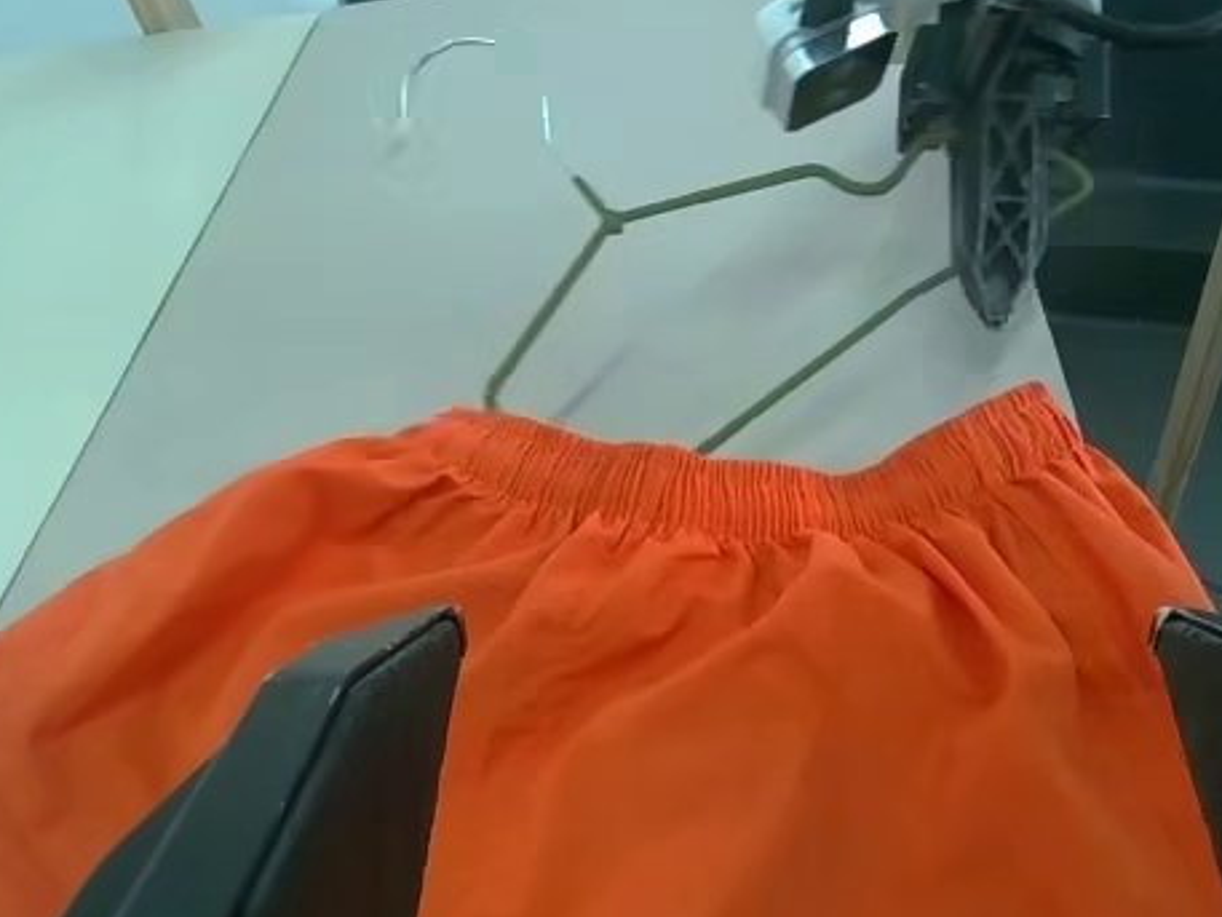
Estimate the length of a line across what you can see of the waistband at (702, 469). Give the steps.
Real span ≈ 19.1 cm
Edge pixels: (462, 480), (1080, 454)
Span in pixels = √((1080 − 462)² + (480 − 454)²) = 619 px
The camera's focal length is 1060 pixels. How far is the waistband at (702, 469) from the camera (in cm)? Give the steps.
Depth = focal length × real span / span in pixels = 1060 × 19.1 / 619 = 32.7 cm
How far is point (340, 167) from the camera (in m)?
0.536
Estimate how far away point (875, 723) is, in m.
0.274
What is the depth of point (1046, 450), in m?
0.317
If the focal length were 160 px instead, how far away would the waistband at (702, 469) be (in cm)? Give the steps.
Depth = focal length × real span / span in pixels = 160 × 19.1 / 619 = 4.9 cm
